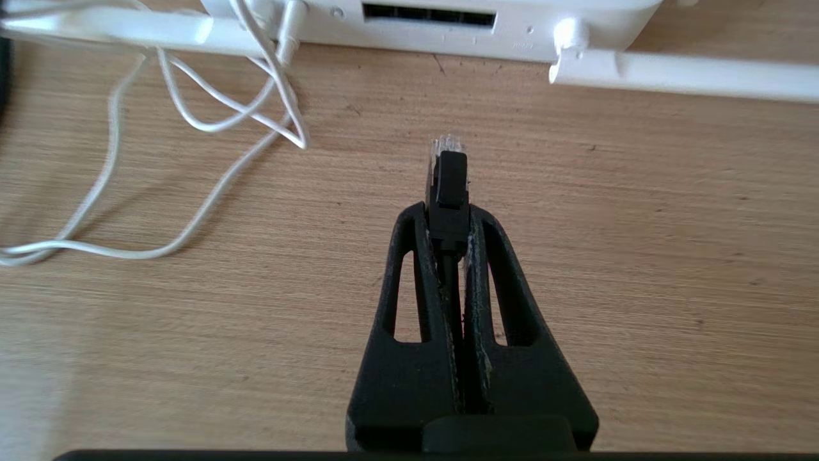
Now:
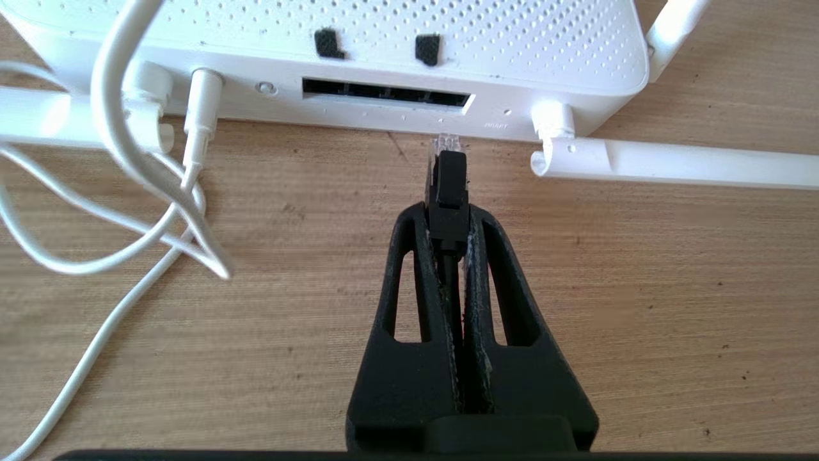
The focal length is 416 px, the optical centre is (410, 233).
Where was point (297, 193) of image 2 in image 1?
[357, 97]
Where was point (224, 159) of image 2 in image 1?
[307, 71]
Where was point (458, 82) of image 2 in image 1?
[484, 2]
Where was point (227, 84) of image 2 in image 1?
[310, 10]
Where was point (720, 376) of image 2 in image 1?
[723, 278]
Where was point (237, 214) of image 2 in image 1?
[313, 109]
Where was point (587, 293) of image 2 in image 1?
[593, 191]
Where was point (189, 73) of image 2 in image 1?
[286, 3]
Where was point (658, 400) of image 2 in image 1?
[649, 287]
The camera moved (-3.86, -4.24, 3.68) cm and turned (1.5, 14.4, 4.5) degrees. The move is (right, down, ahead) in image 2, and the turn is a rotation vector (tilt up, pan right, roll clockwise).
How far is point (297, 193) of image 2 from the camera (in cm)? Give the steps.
Same point in image 1: (357, 97)
Lens distortion: small
Corrected for the turn = (357, 97) rotated by (-1.5, -14.4, -4.5) degrees = (235, 109)
Disparity in y = 109 - 193 = -84 px
Pixels from centre = 109 - 233 = -124 px
Depth = (focal length * move down - pixels from centre * move ahead) / disparity = (416 * (-4.24) - (-124) * 3.68) / (-84) = (-1763.84 - (-456.32)) / (-84) = -1307.52 / (-84) = 15.6 cm
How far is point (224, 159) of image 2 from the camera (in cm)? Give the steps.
Same point in image 1: (307, 71)
Lens distortion: small
Corrected for the turn = (307, 71) rotated by (-1.5, -14.4, -4.5) degrees = (174, 81)
Disparity in y = 81 - 159 = -78 px
Pixels from centre = 81 - 233 = -152 px
Depth = (focal length * move down - pixels from centre * move ahead) / disparity = (416 * (-4.24) - (-152) * 3.68) / (-78) = (-1763.84 - (-559.36)) / (-78) = -1204.48 / (-78) = 15.4 cm
